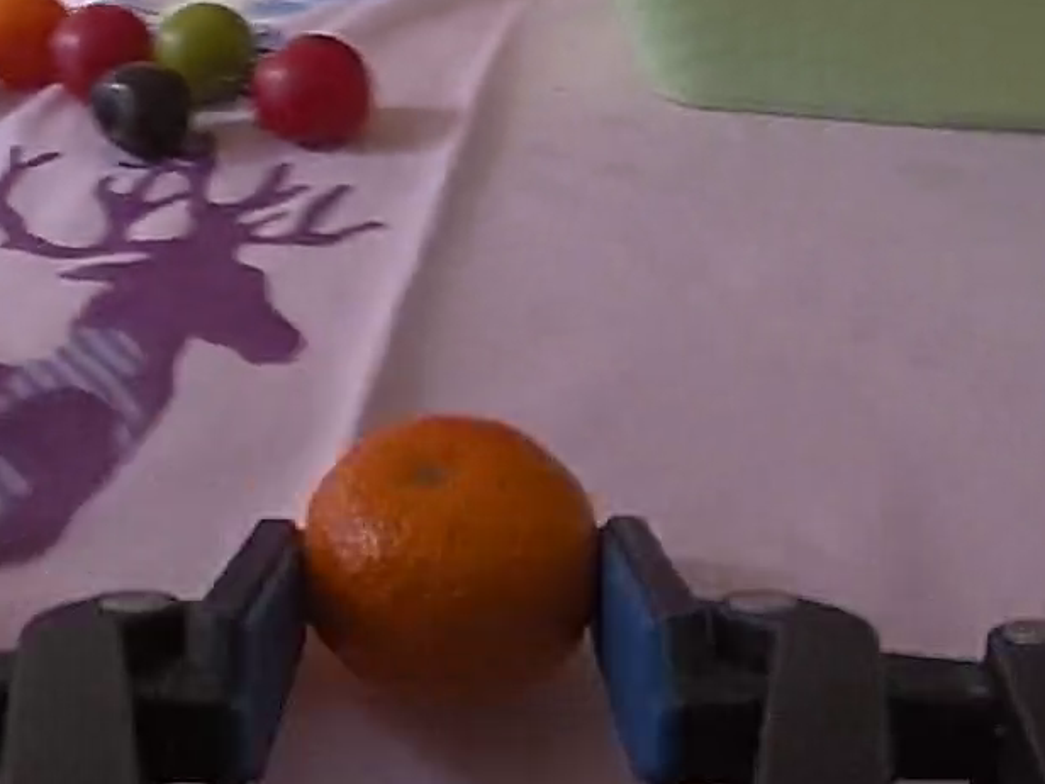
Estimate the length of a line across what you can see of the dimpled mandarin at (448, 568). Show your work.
True size: about 3.0 cm
Edge pixels: (448, 414), (448, 703)
Size in pixels = 703 - 414 = 289 px
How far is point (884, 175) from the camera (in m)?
0.273
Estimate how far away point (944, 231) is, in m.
0.250
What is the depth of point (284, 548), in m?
0.124
